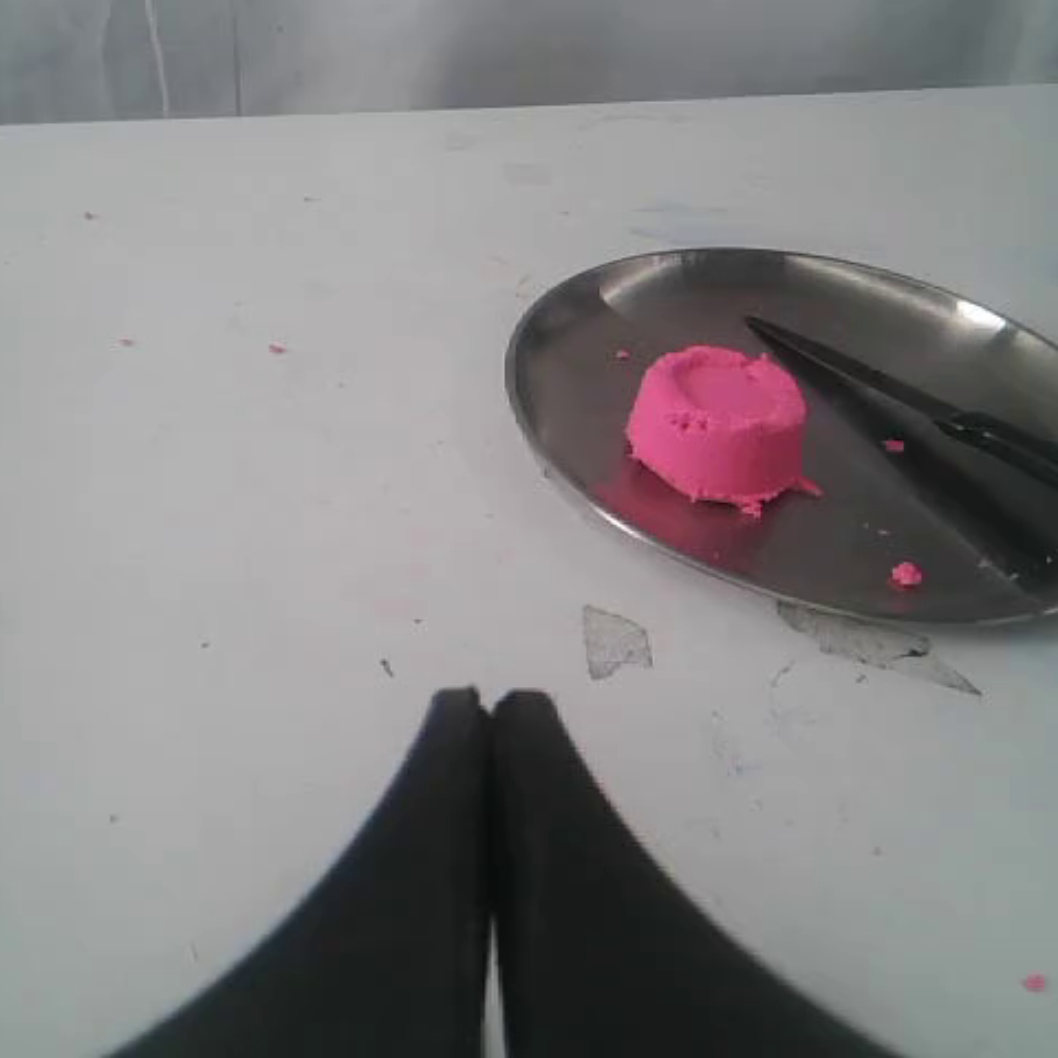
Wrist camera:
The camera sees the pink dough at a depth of 37.8 cm.
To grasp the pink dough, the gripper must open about 6.4 cm.
